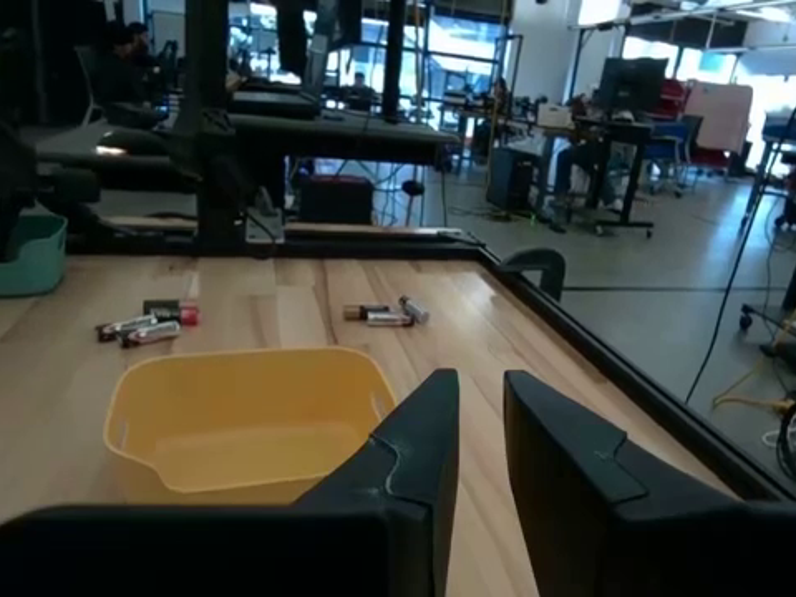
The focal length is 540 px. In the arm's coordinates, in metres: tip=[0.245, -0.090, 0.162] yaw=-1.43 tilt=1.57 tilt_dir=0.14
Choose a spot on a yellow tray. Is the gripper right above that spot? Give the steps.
Yellow tray: at (249, 413)
Where the gripper would land: below the picture
Error right in the picture ≈ -0.118 m
Error up in the picture ≈ 0.225 m
Picture right, in the arm's axes = (cos(yaw), sin(yaw)) = (cos(-1.43), sin(-1.43)) = (0.140, -0.990)
Picture up, in the arm's axes = (-sin(yaw), cos(yaw)) = (0.990, 0.140)
Move = error right × picture right + error up × picture up = -0.118 × (0.140, -0.990) + 0.225 × (0.990, 0.140) = (0.206, 0.148) m
Goal = tip + move = (0.245, -0.090) + (0.206, 0.148) = (0.451, 0.058) m
Distance to move = √(0.206² + 0.148²) = 0.254 m
Lined up (within 0.02 m)? 0.254 ≥ 0.02, so no
